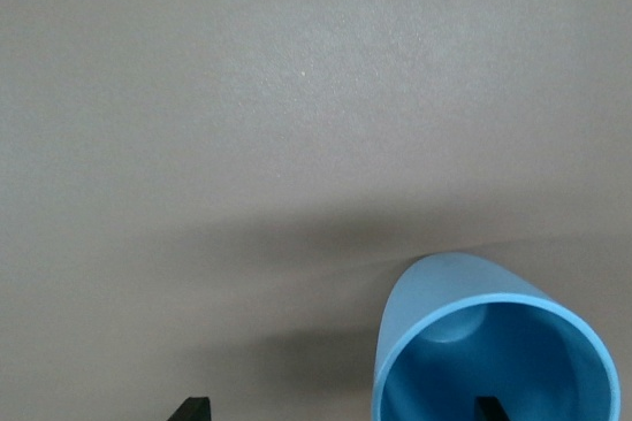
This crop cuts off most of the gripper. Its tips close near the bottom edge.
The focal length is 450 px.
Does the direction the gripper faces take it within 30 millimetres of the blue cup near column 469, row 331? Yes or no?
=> no
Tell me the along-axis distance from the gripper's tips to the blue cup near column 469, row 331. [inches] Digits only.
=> 2.6
